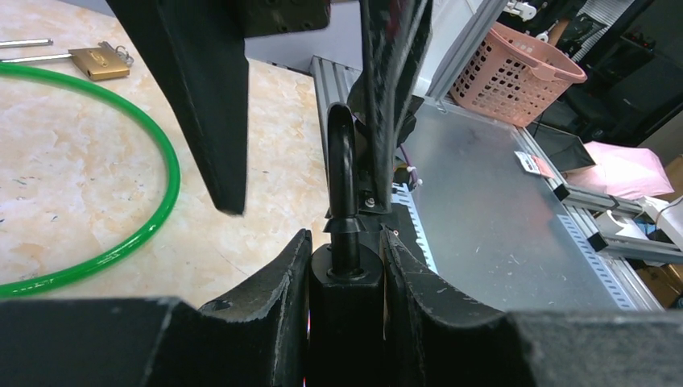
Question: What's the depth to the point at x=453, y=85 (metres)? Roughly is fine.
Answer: Maybe 0.85 m.

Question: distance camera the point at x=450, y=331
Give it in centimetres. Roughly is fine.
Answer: I'd say 5 cm.

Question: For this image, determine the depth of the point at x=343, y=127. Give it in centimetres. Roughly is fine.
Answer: Close to 11 cm.

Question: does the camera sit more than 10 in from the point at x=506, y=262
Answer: yes

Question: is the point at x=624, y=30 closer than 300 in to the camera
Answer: yes

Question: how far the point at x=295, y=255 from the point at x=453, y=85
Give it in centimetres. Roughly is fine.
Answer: That's roughly 84 cm.

